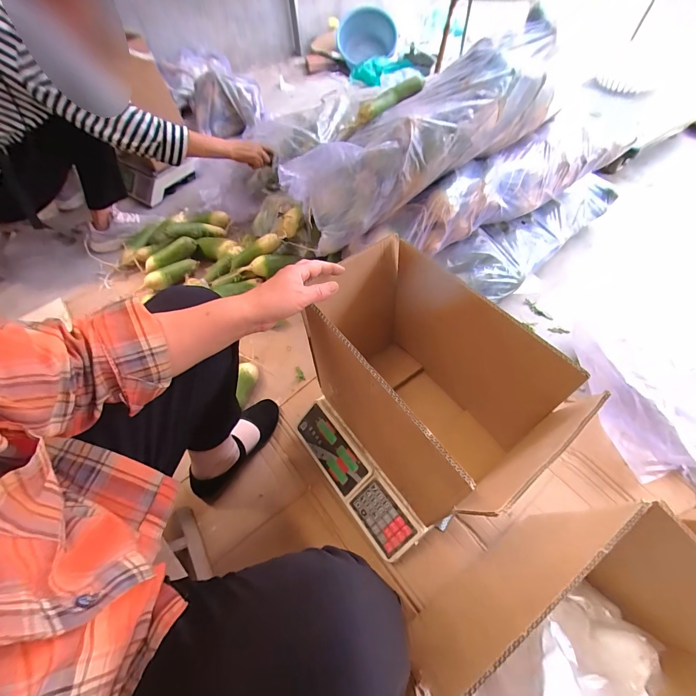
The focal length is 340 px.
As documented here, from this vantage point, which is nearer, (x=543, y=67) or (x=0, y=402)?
(x=0, y=402)

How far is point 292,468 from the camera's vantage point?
743 mm

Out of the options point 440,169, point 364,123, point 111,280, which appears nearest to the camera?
point 440,169

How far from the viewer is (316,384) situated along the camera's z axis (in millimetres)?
842

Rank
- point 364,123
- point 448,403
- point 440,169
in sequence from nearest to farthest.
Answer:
point 448,403, point 440,169, point 364,123

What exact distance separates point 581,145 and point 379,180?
611 mm

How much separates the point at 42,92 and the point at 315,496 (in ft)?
3.839

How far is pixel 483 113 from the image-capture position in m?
0.796

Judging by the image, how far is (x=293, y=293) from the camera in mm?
412

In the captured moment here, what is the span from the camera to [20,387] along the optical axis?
27.2 cm

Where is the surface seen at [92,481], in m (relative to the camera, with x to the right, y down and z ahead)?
(-0.293, 0.153, 0.388)

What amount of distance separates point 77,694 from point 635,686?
0.603 m

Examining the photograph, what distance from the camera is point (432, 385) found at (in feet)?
2.271

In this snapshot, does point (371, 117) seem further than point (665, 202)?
No

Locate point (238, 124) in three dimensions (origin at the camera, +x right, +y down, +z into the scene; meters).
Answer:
(-0.523, -1.070, 1.621)

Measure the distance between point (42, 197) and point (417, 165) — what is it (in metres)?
1.149

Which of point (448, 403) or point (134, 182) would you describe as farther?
point (134, 182)

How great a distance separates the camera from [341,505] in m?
0.690

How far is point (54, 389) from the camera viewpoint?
297 millimetres

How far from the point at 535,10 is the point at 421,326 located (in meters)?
0.990

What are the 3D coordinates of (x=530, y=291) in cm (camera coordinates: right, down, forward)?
(54.2, -16.8, 100.3)

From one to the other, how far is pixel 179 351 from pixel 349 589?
291 mm

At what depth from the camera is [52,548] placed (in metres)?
0.236
